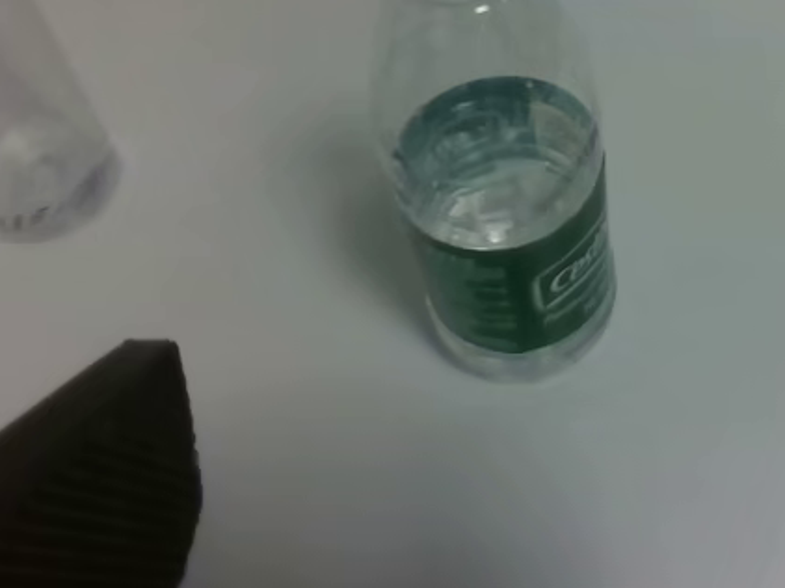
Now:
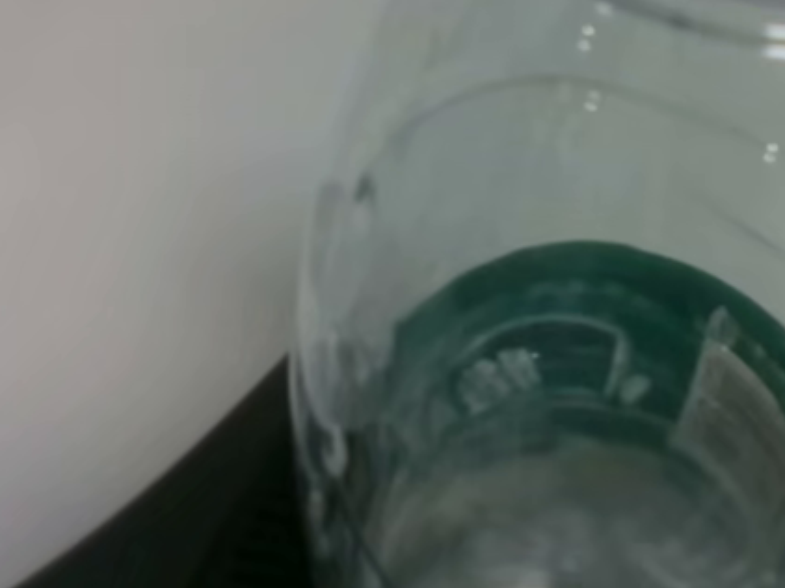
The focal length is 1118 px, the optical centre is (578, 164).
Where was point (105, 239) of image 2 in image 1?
[222, 150]
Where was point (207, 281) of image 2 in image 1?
[286, 156]
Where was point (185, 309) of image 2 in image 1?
[280, 172]
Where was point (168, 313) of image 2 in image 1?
[273, 176]
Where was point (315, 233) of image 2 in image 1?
[332, 117]
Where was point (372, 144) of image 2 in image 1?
[345, 60]
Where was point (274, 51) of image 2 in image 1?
[268, 21]
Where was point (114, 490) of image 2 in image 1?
[284, 258]
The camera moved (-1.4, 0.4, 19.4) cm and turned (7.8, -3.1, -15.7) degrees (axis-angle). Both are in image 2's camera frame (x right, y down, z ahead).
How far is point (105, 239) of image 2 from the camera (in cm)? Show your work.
Match in image 1: (222, 150)
Lens distortion: small
Without the rotation = (222, 150) rotated by (-7.8, 3.1, 15.7) degrees = (283, 213)
Shift in x = 283 − 105 = 178 px
Pixels from centre = 283 − 578 = -295 px
Depth = (focal length × move right − pixels from centre × move ahead) ÷ shift = (1118 × (-1.4) − (-295) × 19.4) ÷ 178 = (-1565.2 − (-5723)) ÷ 178 = 4157.8 ÷ 178 = 23.4 cm
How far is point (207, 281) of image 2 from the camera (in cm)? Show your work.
Match in image 1: (286, 156)
Lens distortion: small
Without the rotation = (286, 156) rotated by (-7.8, 3.1, 15.7) degrees = (340, 236)
Shift in x = 340 − 207 = 133 px
Pixels from centre = 340 − 578 = -238 px
Depth = (focal length × move right − pixels from centre × move ahead) ÷ shift = (1118 × (-1.4) − (-238) × 19.4) ÷ 133 = (-1565.2 − (-4617.2)) ÷ 133 = 3052 ÷ 133 = 22.9 cm
